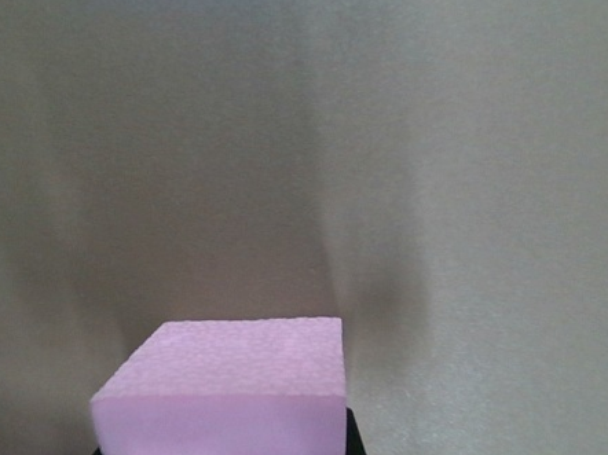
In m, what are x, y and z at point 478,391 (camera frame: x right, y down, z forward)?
(0.057, 0.054, 0.176)

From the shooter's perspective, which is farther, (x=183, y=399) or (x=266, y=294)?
(x=266, y=294)

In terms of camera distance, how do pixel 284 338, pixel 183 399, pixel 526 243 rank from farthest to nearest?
pixel 526 243, pixel 284 338, pixel 183 399

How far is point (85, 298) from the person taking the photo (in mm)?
179

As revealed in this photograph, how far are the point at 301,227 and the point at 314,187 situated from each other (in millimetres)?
14

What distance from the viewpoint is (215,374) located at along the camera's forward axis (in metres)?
0.124

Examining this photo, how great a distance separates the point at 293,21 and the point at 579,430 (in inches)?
6.34

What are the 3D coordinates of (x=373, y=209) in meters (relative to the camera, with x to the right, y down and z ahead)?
(0.022, -0.006, 0.173)

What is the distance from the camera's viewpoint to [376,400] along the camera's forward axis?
0.177 metres

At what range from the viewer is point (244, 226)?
0.175 meters

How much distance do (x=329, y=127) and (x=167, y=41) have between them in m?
0.060

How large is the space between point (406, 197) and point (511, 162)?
0.034 m

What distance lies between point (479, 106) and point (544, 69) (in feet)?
0.073

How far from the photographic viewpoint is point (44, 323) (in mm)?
181

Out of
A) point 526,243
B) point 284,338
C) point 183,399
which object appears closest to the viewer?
point 183,399

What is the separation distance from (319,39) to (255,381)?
109mm

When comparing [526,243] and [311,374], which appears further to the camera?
[526,243]

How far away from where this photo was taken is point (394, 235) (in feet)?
0.570

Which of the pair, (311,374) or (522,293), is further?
(522,293)

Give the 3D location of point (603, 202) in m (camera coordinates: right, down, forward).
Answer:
(0.093, -0.008, 0.170)

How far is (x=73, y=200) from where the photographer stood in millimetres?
177

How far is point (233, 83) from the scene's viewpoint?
172 mm

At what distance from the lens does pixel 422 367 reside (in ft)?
0.577
